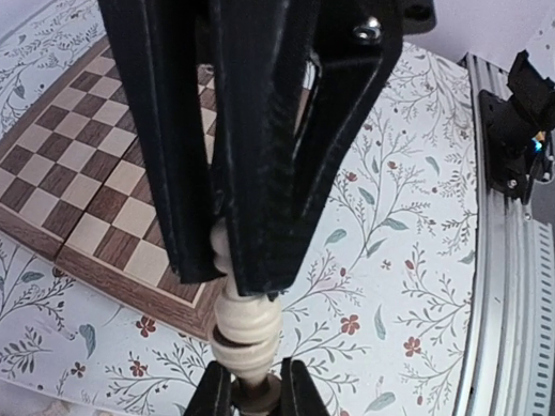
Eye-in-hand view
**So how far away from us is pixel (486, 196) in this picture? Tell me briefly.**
Pixel (486, 196) sits 39.7 cm from the camera.

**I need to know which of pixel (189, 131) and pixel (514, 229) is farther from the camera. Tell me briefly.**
As for pixel (189, 131) and pixel (514, 229), the farther away is pixel (514, 229).

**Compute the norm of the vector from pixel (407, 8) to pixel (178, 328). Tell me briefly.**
The actual distance between pixel (407, 8) and pixel (178, 328) is close to 24.5 cm.

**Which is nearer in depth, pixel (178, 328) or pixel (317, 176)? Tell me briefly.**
Of pixel (178, 328) and pixel (317, 176), nearest the camera position is pixel (317, 176).

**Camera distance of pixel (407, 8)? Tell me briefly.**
The z-distance from the camera to pixel (407, 8) is 8.5 cm.

